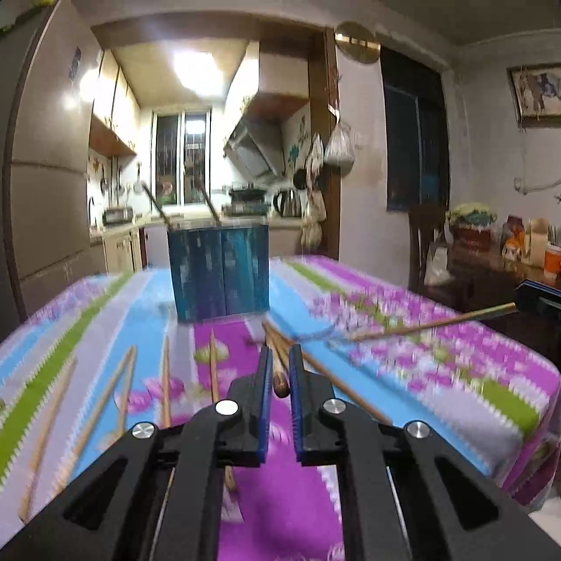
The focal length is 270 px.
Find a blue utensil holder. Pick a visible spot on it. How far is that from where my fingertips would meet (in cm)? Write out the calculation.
Where the fingertips would meet: pixel (280, 361), depth ≈ 13.1 cm
Blue utensil holder: pixel (220, 273), depth ≈ 36.7 cm
Forward = object depth - fingertip depth = 36.7 - 13.1 = 23.6 cm
Right of the fingertips ≈ -8.3 cm
Down from the fingertips ≈ -5.9 cm
Straight-line distance = √(forward² + right² + down²) = √(23.6² + (-8.3)² + (-5.9)²) = 25.7 cm
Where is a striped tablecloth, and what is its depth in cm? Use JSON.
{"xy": [411, 373], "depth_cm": 25.1}
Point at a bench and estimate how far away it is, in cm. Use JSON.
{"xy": [477, 396], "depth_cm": 19.7}
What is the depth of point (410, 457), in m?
0.06
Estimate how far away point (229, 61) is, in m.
1.79
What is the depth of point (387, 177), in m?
1.50
